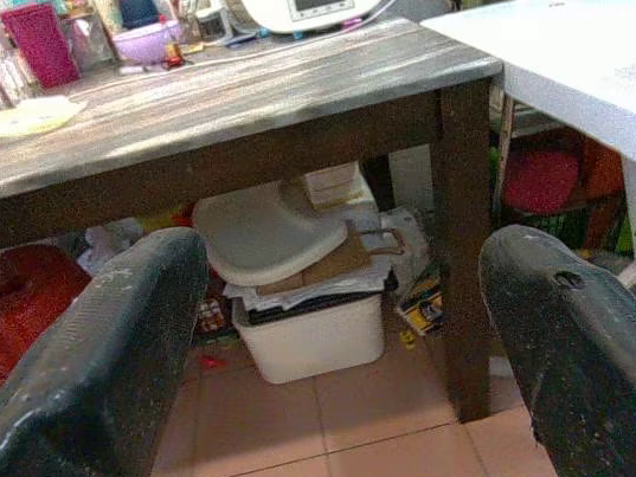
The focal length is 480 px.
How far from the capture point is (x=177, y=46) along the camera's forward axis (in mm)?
888

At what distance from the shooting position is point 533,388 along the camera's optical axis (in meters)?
0.08

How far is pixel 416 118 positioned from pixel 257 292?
0.54m

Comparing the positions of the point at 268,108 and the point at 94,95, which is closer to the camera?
the point at 268,108

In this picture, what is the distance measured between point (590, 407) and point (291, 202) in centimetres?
111.1

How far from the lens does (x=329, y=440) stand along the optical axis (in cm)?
97.6

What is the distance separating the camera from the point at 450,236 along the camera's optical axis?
2.265 feet

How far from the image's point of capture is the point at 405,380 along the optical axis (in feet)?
3.44

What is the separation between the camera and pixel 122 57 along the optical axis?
1042 mm

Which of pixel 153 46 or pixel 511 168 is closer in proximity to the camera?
pixel 153 46

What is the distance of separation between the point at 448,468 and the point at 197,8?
103.3cm

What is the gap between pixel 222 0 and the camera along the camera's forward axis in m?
1.00

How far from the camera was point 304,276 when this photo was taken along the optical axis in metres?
1.00

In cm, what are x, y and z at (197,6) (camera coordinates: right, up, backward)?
(-25.4, 48.9, -100.2)

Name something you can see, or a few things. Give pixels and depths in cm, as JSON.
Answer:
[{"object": "dark table", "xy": [230, 97], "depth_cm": 61.9}]

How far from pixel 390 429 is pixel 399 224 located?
459 mm

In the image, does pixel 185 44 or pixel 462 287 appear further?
pixel 185 44

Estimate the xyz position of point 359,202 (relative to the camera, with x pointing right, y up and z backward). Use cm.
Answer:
(9.8, 8.4, -113.4)
